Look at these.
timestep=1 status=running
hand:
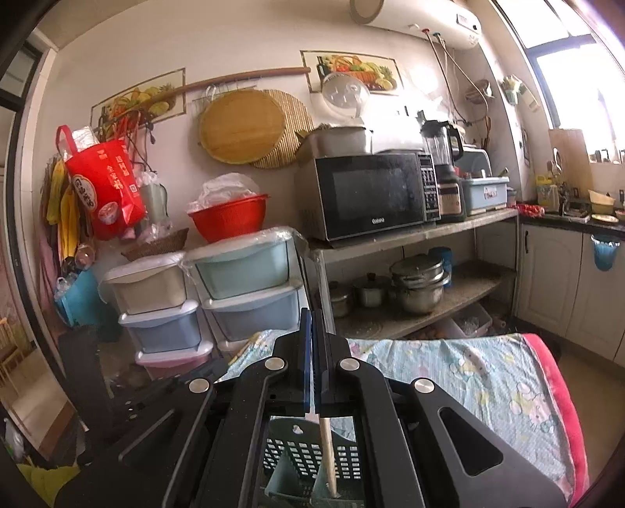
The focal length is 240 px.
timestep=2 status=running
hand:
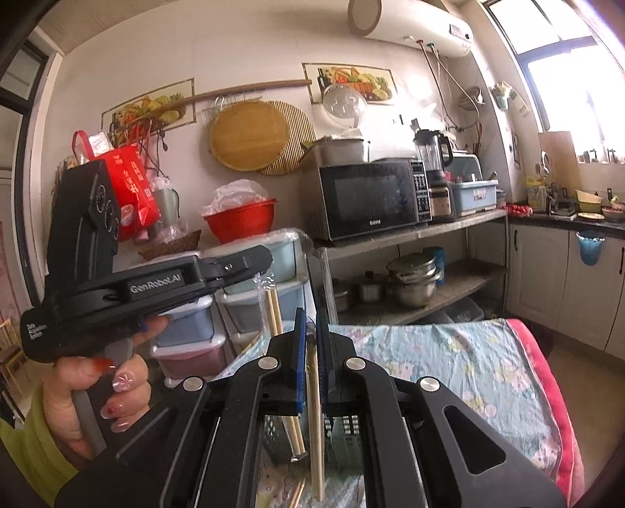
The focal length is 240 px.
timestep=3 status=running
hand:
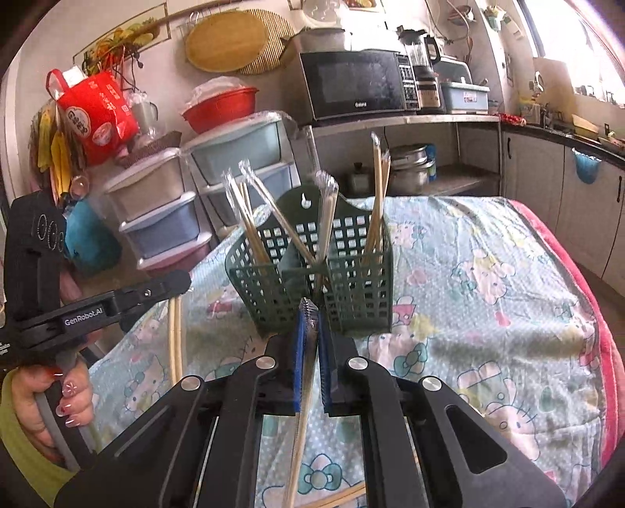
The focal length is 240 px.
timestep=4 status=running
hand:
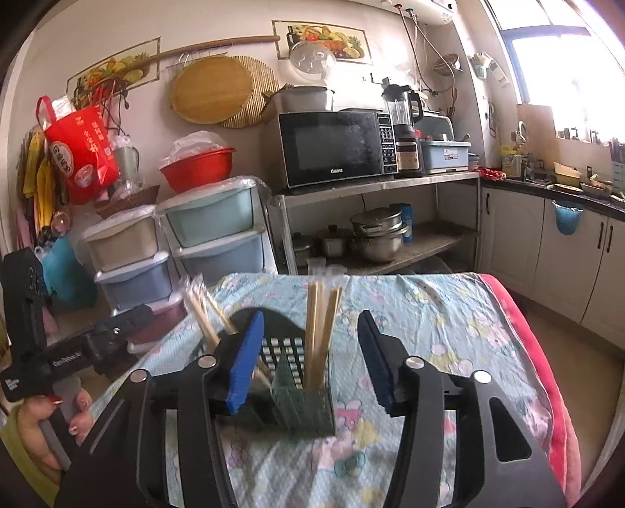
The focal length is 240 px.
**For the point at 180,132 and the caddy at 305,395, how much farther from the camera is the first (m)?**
Approx. 0.630 m.

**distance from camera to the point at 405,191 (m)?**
Approx. 1.362 m.

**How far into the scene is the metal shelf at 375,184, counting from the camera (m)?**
Approx. 0.838 m.

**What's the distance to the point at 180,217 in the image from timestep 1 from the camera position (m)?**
Approx. 0.928 m.

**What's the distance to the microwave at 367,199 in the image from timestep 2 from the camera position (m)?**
Approx. 0.830 m.

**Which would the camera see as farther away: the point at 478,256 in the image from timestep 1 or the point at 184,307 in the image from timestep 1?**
The point at 478,256 in the image from timestep 1.

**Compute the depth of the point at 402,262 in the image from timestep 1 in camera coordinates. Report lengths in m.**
Approx. 0.984 m.

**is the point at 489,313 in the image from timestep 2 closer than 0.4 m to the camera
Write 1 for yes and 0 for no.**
0

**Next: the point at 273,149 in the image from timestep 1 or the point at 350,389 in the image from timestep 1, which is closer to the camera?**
The point at 350,389 in the image from timestep 1.

